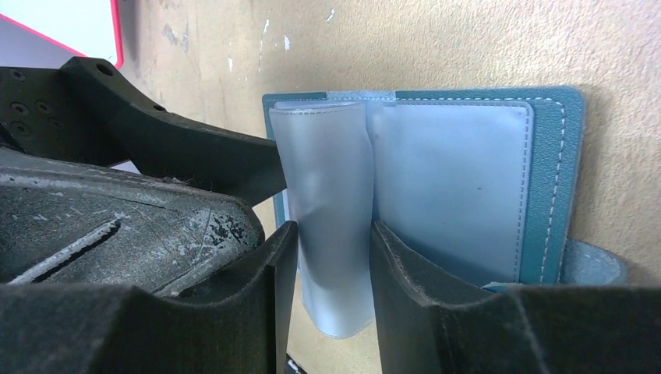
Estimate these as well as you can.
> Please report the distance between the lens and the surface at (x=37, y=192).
About 8cm.
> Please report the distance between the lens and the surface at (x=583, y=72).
About 8cm.
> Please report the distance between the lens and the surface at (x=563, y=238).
About 9cm.
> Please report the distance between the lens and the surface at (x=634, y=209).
About 8cm.
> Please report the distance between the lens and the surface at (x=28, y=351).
About 3cm.
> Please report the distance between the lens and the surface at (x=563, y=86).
About 8cm.
